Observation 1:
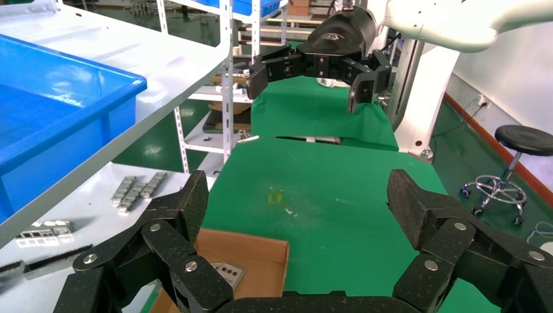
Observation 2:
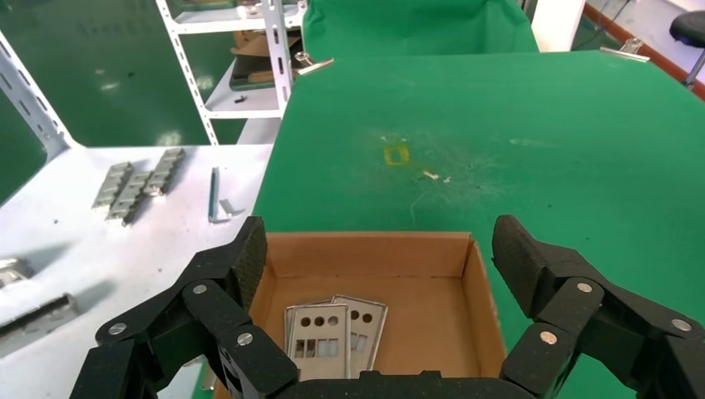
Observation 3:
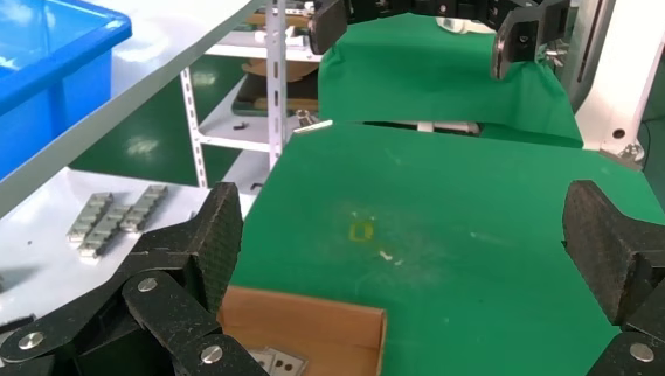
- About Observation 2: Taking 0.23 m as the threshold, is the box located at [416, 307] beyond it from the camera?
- yes
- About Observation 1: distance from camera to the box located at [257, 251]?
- 0.53 m
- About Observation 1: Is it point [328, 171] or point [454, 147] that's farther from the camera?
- point [454, 147]
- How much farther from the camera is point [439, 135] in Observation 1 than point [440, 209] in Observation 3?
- 2.13 m
